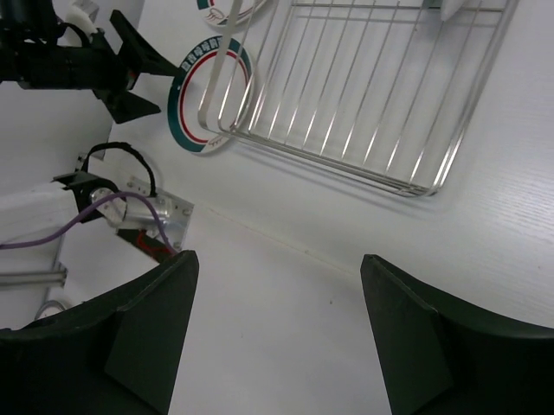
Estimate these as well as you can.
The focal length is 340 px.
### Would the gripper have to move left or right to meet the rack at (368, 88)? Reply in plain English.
Horizontally, the rack at (368, 88) is offset from the gripper to the right.

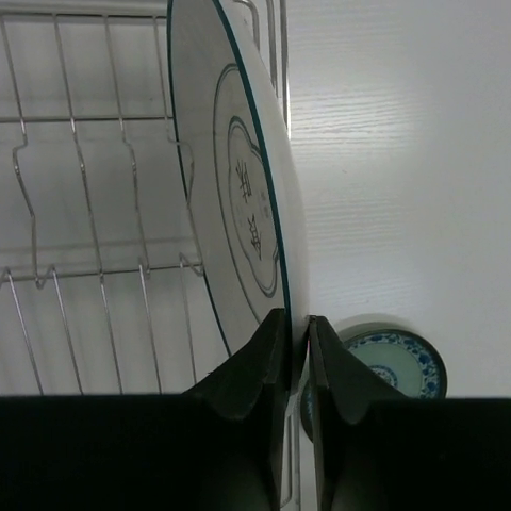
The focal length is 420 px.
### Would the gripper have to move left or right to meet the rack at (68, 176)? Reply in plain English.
Horizontally, the rack at (68, 176) is offset from the gripper to the left.

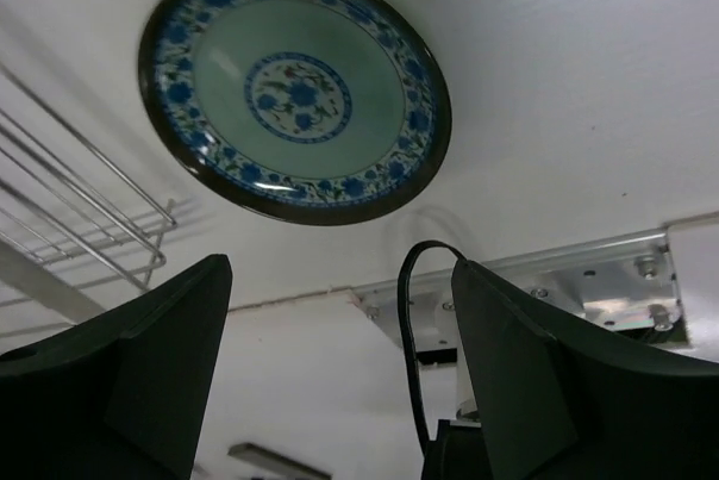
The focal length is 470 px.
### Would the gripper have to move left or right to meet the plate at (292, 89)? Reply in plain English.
Horizontally, the plate at (292, 89) is offset from the gripper to the left.

